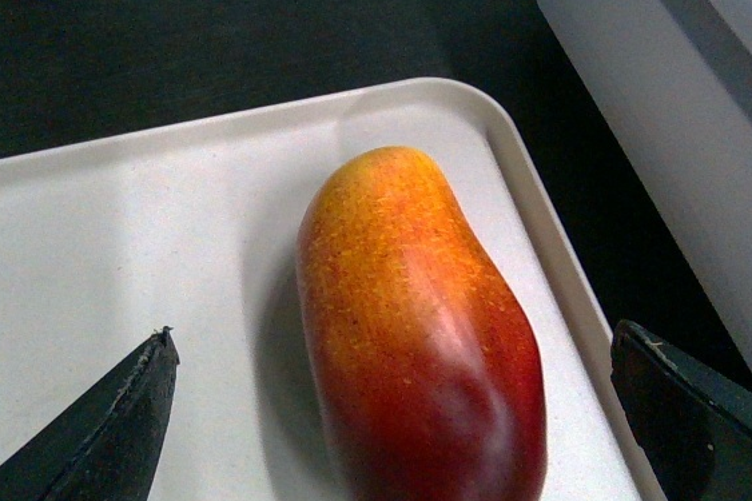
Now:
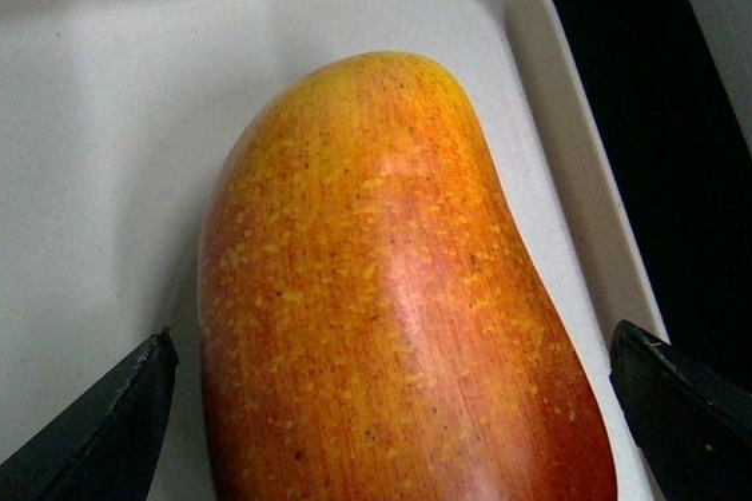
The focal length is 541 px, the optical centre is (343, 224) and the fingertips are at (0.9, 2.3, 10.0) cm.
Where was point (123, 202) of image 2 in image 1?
[248, 247]
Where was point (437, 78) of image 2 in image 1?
[416, 154]
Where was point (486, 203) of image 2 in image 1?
[445, 209]
